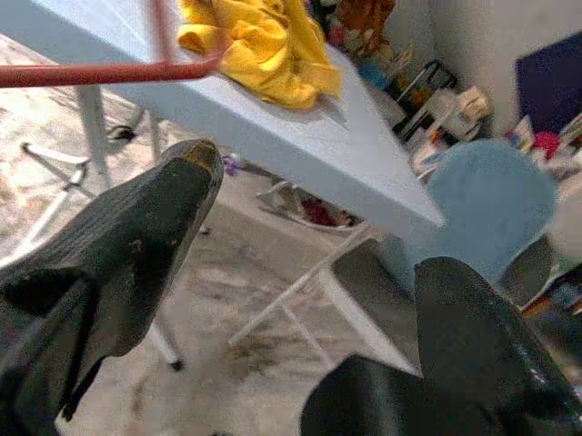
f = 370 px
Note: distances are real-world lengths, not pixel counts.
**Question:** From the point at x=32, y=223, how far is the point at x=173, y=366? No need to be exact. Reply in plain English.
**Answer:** Looks like 53 cm.

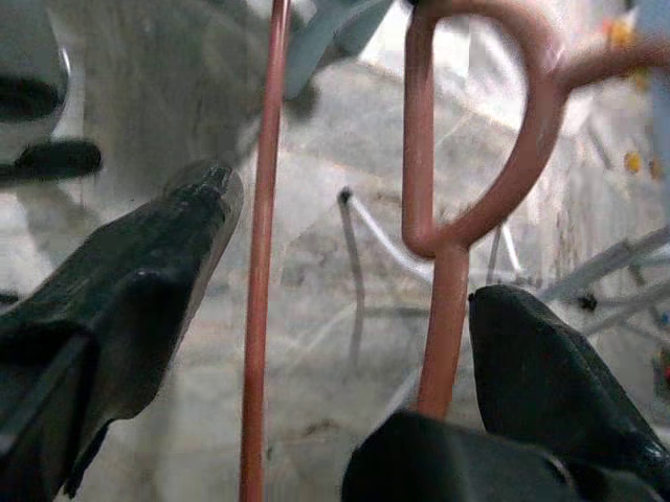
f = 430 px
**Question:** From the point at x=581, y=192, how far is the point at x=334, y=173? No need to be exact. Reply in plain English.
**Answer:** Looks like 68 cm.

